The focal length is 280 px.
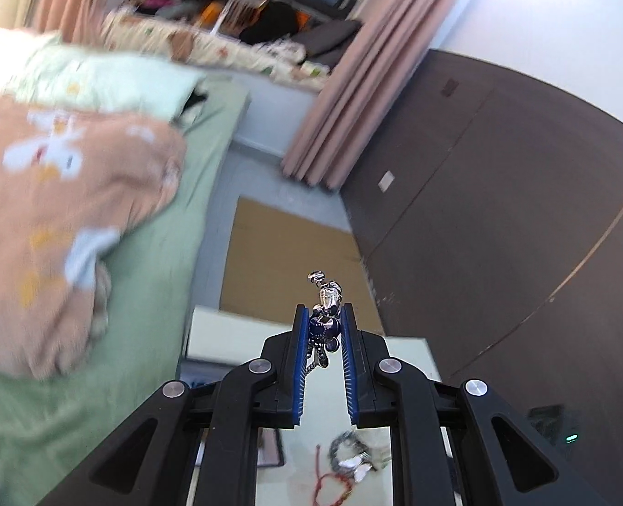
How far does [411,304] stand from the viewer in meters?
1.07

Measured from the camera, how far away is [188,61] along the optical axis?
1226 millimetres

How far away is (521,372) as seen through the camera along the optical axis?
0.57 m

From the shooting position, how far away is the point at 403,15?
3.469 feet

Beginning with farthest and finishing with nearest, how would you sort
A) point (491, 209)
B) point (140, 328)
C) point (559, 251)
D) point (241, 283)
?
1. point (241, 283)
2. point (491, 209)
3. point (559, 251)
4. point (140, 328)

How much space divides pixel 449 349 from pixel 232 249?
2.956 feet

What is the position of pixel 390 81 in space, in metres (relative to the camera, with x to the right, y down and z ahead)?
(0.446, -0.980, 1.358)

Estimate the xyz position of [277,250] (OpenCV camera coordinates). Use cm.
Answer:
(-15.2, -1.3, 124.2)

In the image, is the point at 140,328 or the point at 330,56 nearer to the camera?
the point at 140,328

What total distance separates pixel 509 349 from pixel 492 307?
0.485ft

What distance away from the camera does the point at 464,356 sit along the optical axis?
30.43 inches

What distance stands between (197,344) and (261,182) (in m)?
1.38

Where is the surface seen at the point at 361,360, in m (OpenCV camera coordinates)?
(0.015, 0.032, 0.079)

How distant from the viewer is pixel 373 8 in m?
1.44

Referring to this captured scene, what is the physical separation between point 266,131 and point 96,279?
157.2 centimetres

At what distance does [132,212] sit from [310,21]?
2393 mm

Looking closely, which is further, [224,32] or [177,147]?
[224,32]

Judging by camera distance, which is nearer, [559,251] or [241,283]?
[559,251]

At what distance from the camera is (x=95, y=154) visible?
1.114 feet

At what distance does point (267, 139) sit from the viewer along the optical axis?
1674 millimetres

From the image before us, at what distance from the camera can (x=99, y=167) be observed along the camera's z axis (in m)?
0.34

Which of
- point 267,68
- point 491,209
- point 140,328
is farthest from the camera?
point 267,68

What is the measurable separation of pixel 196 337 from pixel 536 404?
0.82 m
